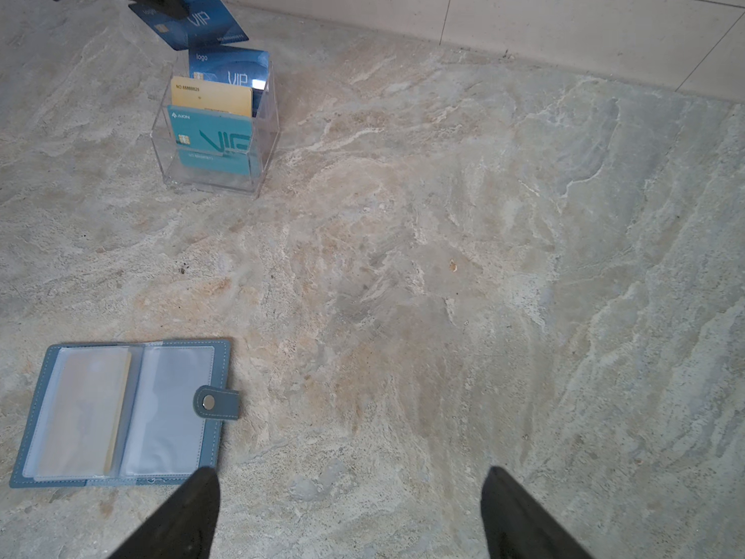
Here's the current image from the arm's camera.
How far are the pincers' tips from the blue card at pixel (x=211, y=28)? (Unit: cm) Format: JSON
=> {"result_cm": 35.9}
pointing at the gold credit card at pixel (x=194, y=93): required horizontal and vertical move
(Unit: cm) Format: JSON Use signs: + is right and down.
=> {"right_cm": -14.8, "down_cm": -10.1}
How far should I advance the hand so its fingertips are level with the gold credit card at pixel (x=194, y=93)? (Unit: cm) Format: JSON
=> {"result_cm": 33.6}
